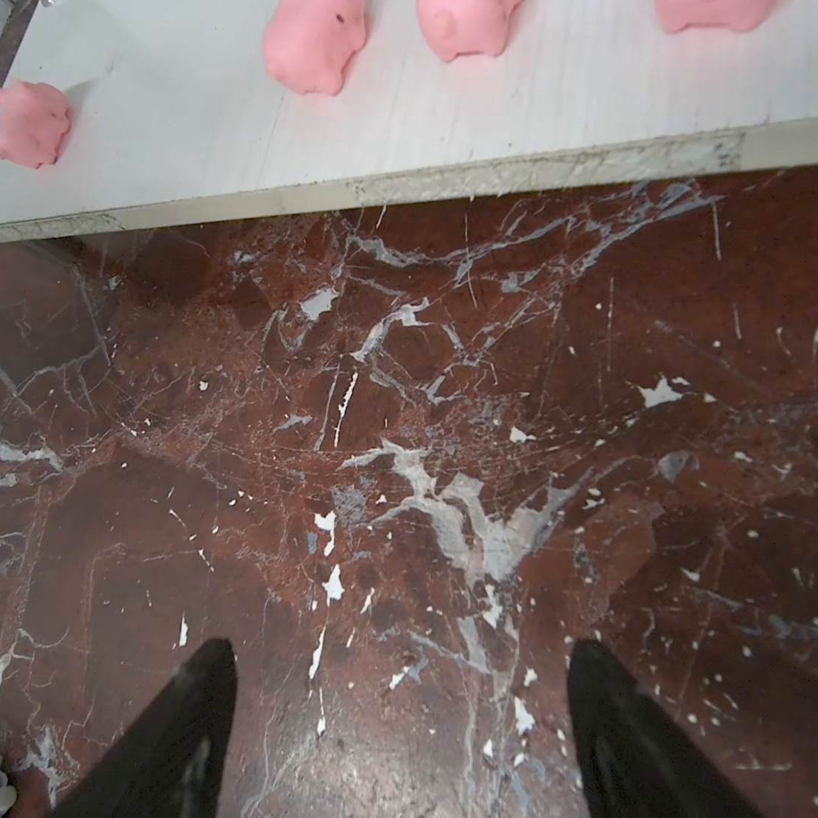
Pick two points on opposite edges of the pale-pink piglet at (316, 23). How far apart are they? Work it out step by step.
True size: about 3.4 cm
Edges: (270, 20), (366, 27)
Size in the image = sqrt((366 - 270)^2 + (27 - 20)^2) = 96 px
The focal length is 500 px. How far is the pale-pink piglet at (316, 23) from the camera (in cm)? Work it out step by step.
Distance = focal length * true size / size in the image = 500 * 3.4 / 96 = 17.7 cm
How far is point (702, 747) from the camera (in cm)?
14.4
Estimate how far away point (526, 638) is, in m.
0.171
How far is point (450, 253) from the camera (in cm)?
22.7
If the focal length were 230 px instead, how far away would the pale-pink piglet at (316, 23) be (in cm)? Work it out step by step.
Distance = focal length * true size / size in the image = 230 * 3.4 / 96 = 8.1 cm
